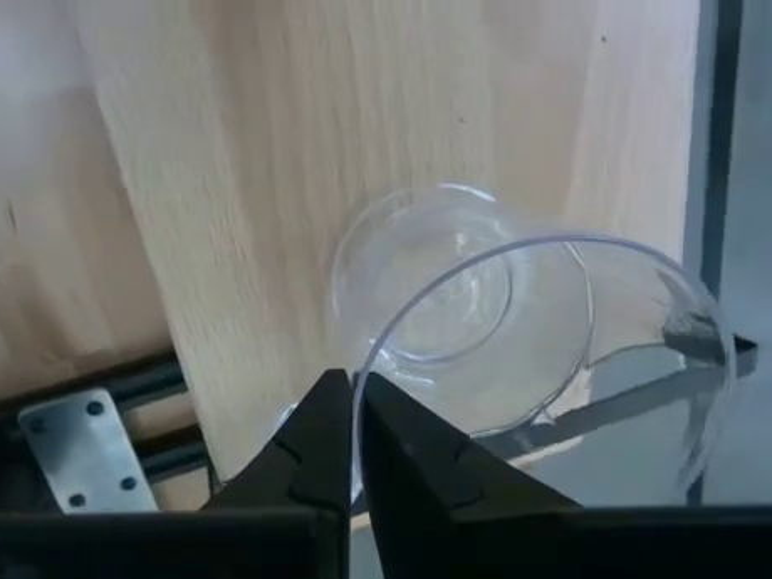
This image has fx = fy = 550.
To center on the black frame rail @ <175, 455>, the arm must translate left.
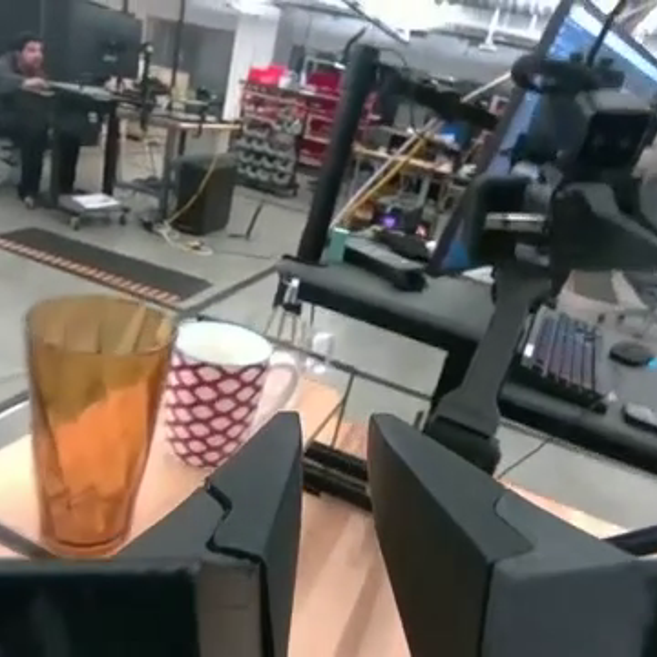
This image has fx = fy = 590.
To center on the amber tumbler @ <92, 424>, the arm must translate left.
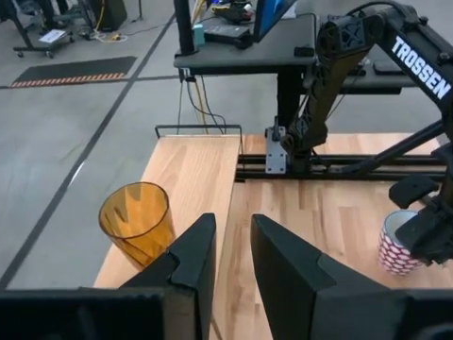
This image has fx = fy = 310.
To center on the amber tumbler @ <137, 222>, the arm must translate left.
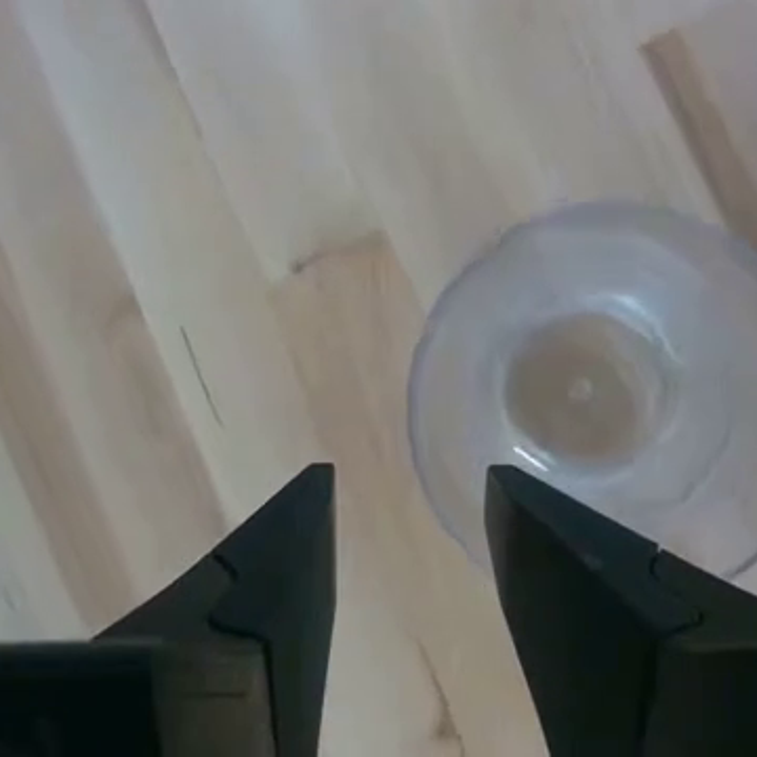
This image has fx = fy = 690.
To center on the cup @ <615, 390>, the arm must translate right.
